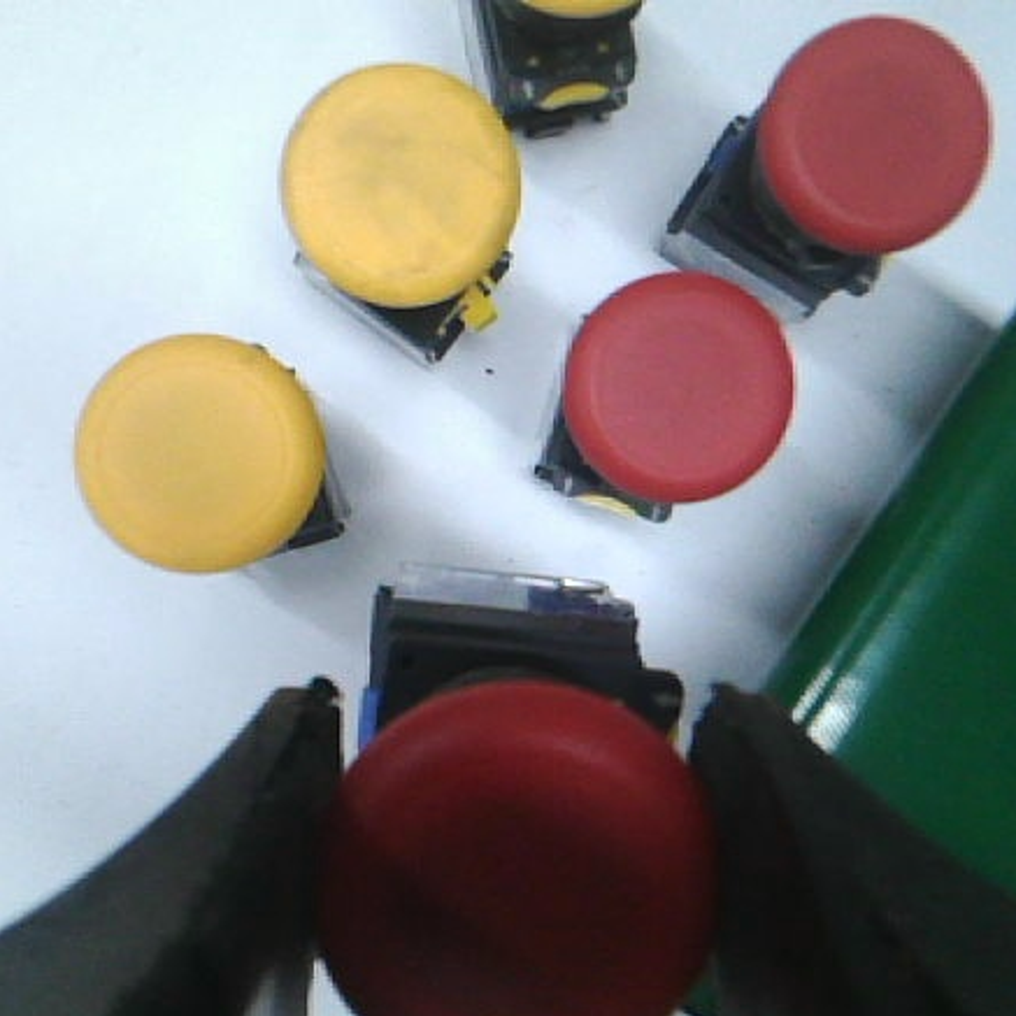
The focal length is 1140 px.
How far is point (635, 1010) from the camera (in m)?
0.11
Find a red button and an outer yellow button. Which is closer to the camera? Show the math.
Red button: pixel (519, 870), depth ≈ 10.6 cm
Outer yellow button: pixel (198, 435), depth ≈ 17.9 cm
Depths: 10.6 < 17.9
Closer: red button
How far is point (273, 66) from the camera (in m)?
0.25
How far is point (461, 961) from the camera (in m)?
0.11
